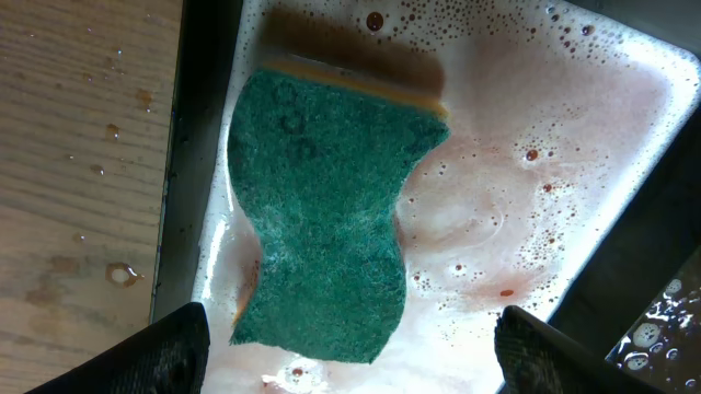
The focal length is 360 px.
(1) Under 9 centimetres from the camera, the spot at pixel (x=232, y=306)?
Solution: No.
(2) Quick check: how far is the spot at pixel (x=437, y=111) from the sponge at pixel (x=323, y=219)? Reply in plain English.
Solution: Somewhere around 6.2 centimetres.
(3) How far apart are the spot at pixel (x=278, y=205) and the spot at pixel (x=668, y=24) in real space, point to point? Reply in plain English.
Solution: About 15.7 centimetres apart.
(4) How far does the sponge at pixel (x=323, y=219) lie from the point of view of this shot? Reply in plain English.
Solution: Maybe 13.1 centimetres.
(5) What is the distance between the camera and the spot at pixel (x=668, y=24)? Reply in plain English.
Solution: It's 12.9 centimetres away.
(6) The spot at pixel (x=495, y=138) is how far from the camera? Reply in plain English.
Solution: 14.4 centimetres or so.
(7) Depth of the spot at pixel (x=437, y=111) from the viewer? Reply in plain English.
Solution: It's 14.0 centimetres away.
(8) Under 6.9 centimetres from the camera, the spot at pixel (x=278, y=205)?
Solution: No.
